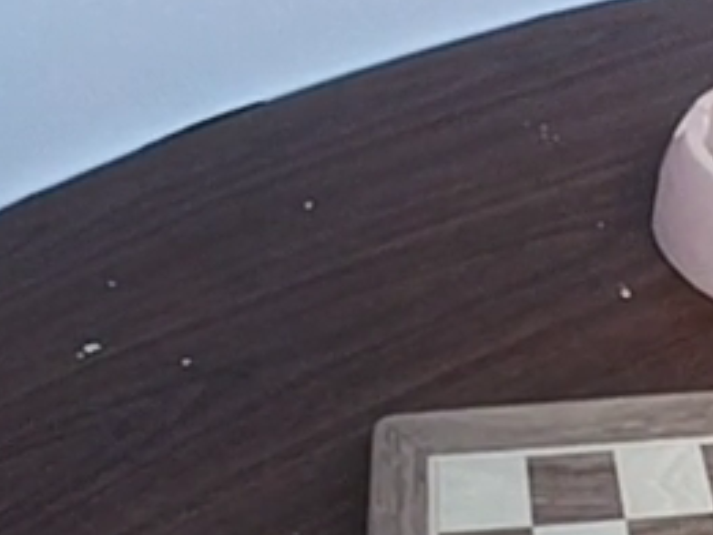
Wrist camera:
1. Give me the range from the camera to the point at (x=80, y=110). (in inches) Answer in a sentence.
Along the camera's viewing axis, the point at (x=80, y=110) is 23.0 in out.
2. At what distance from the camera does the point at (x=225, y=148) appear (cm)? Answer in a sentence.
Along the camera's viewing axis, the point at (x=225, y=148) is 56.6 cm out.
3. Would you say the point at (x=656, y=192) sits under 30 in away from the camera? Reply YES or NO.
YES
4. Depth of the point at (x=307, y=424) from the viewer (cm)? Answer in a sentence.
The range from the camera to the point at (x=307, y=424) is 37.1 cm.
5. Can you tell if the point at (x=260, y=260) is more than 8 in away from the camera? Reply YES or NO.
YES
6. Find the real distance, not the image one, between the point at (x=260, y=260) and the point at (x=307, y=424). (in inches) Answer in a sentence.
The Euclidean distance from the point at (x=260, y=260) to the point at (x=307, y=424) measures 4.7 in.
